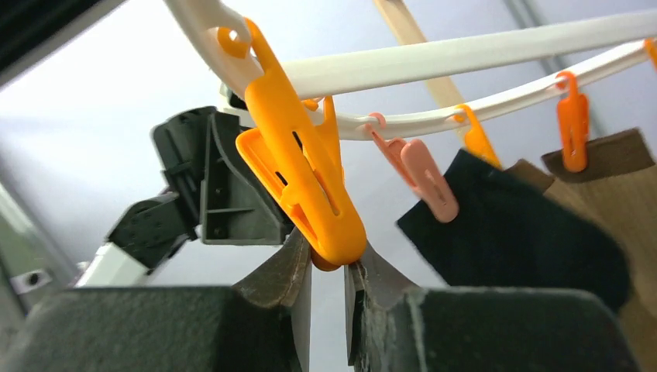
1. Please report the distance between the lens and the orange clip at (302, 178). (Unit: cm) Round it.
10cm
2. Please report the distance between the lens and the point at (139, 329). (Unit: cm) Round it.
3cm
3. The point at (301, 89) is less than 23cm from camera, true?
yes
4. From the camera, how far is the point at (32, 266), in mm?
667mm
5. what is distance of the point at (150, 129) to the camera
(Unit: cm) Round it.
66cm
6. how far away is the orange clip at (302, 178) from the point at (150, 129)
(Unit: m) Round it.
0.67m
